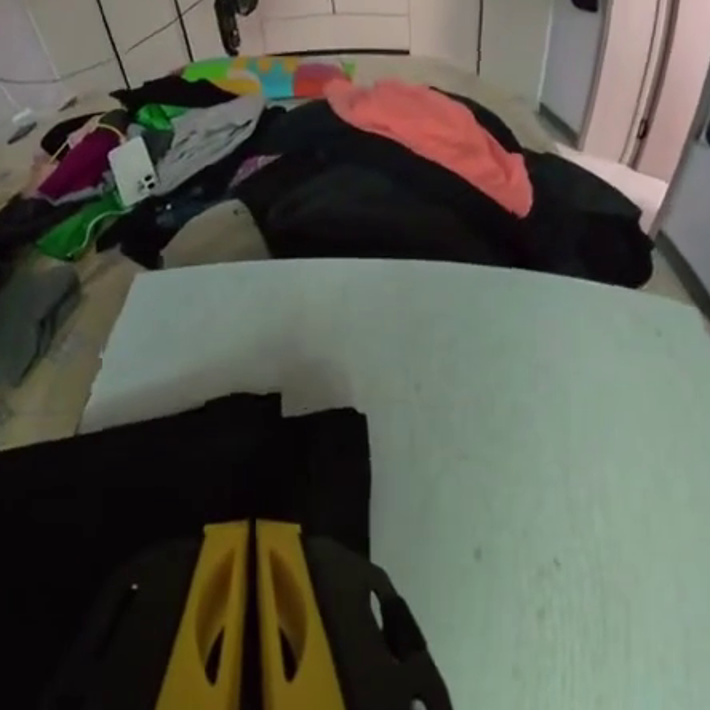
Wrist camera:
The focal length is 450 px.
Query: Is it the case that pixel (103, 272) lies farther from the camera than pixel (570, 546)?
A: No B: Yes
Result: B
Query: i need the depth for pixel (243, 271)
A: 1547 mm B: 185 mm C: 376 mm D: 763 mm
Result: C
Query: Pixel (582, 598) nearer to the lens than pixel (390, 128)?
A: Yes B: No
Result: A
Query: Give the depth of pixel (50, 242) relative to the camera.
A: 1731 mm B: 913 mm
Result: B
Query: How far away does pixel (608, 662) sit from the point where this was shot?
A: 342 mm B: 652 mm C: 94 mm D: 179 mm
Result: D
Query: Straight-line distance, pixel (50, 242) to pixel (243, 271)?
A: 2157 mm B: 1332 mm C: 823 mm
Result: C
